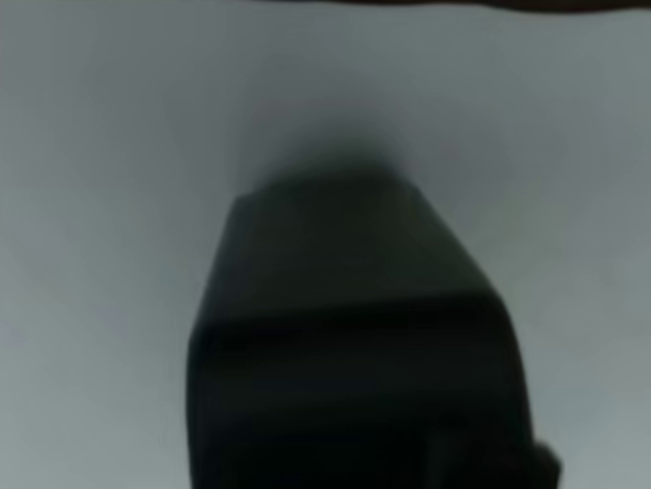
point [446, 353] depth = 12.1 centimeters.
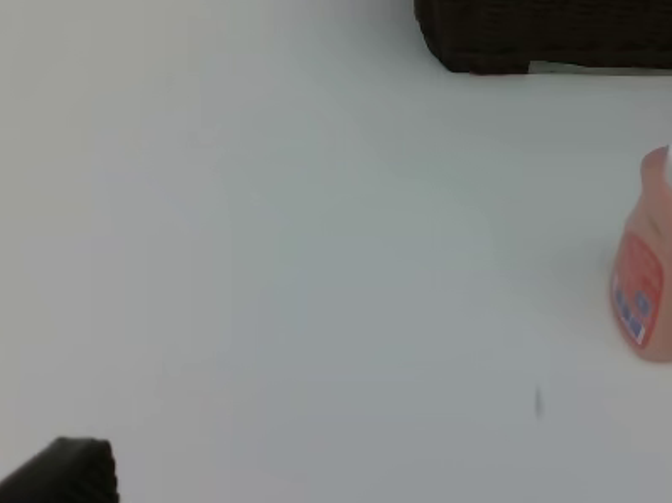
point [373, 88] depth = 54.8 centimeters.
